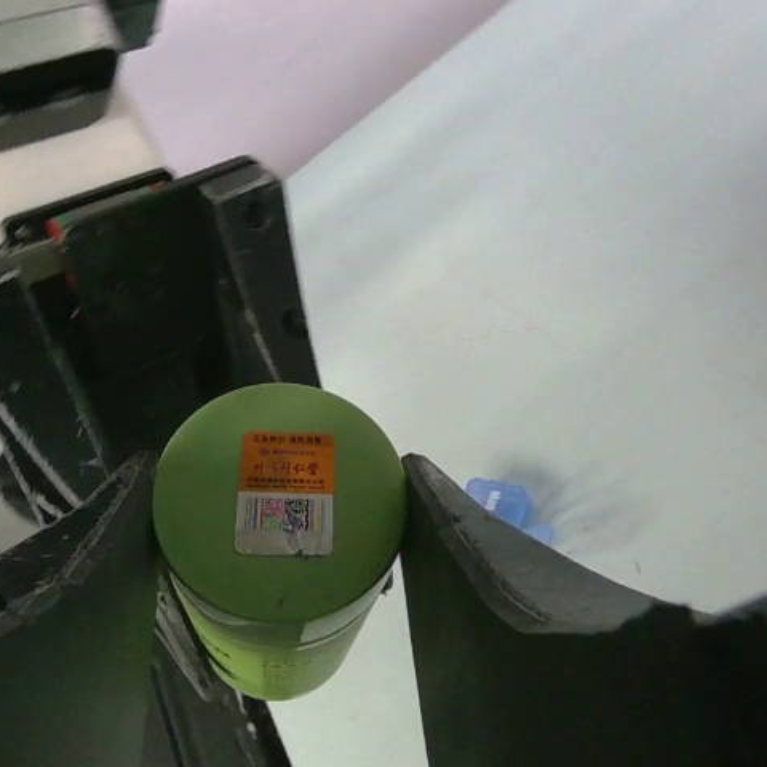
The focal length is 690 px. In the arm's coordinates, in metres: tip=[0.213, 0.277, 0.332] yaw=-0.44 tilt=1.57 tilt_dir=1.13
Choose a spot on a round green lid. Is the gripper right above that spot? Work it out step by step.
Round green lid: pixel (280, 475)
Going straight down, the gripper lands at: (286, 465)
Error right in the image ≈ 0.006 m
Error up in the image ≈ -0.010 m
Image right, in the arm's axes = (cos(yaw), sin(yaw)) = (cos(-0.44), sin(-0.44)) = (0.905, -0.426)
Image up, in the arm's axes = (-sin(yaw), cos(yaw)) = (0.426, 0.905)
Move = error right * image right + error up * image up = 0.006 * (0.905, -0.426) + (-0.010) * (0.426, 0.905) = (0.001, -0.012) m
New position = tip + move = (0.213, 0.277) + (0.001, -0.012) = (0.214, 0.265) m
Length of the move = sqrt(0.001^2 + (-0.012)^2) = 0.012 m
Lined up (within 0.02 m)? 0.012 < 0.02, so yes
